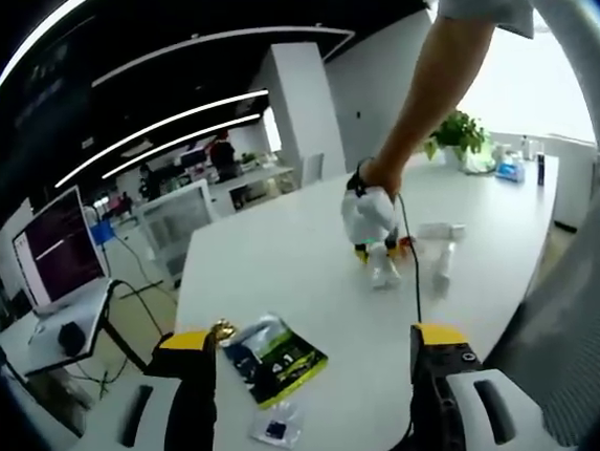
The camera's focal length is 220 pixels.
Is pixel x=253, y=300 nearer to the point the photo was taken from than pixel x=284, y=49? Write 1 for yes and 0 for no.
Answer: 1
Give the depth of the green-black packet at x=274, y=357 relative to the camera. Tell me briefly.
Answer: Looks like 284 millimeters.
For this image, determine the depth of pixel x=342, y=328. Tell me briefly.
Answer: Approximately 307 millimeters.
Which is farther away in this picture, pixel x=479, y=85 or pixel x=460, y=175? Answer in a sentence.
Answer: Pixel x=479, y=85 is further away.
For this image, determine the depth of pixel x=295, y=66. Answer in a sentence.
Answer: Its depth is about 2573 millimeters.
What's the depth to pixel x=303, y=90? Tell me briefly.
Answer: Estimated at 2708 millimeters.
